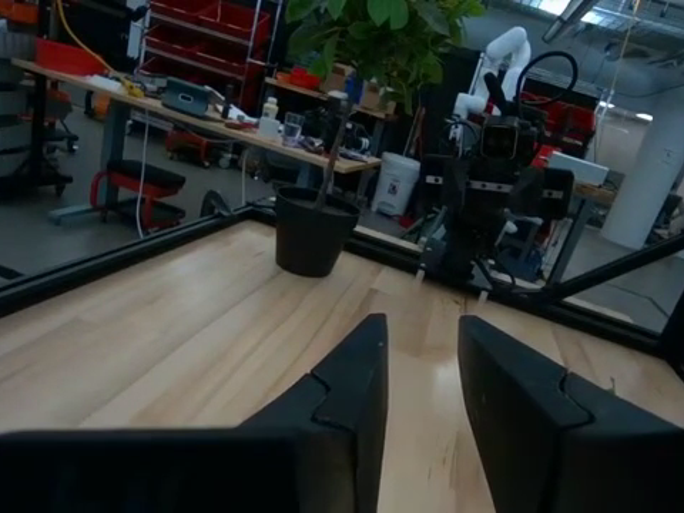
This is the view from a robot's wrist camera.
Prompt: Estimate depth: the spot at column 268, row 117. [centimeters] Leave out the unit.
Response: 237.4

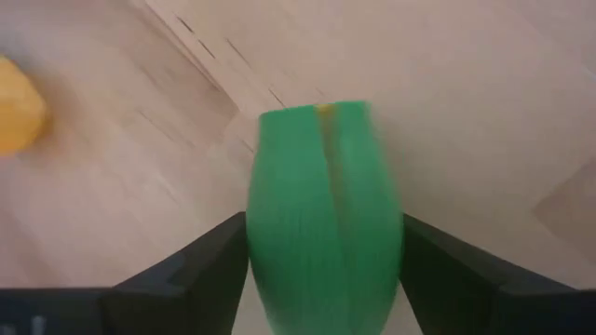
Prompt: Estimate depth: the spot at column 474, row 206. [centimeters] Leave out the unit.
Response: 10.9

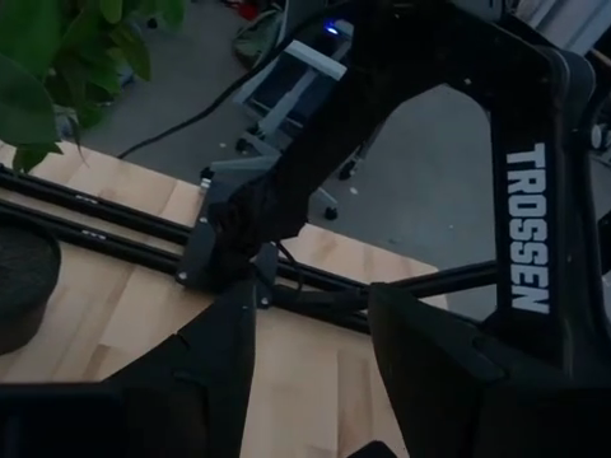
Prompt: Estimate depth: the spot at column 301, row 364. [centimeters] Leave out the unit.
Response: 50.6

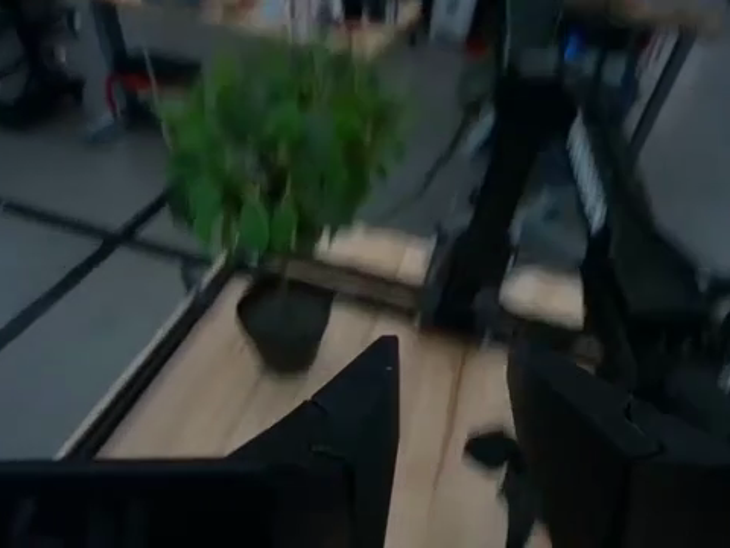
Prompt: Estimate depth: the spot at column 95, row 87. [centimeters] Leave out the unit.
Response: 315.1

